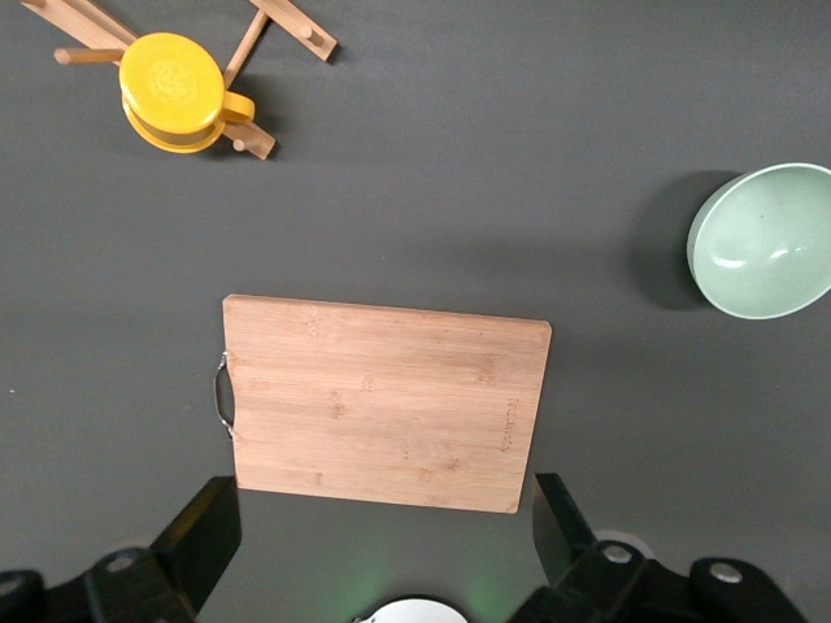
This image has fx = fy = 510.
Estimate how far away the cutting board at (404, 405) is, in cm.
54.7
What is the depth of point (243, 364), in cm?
52.8
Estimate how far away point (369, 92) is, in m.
0.440
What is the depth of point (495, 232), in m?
0.481
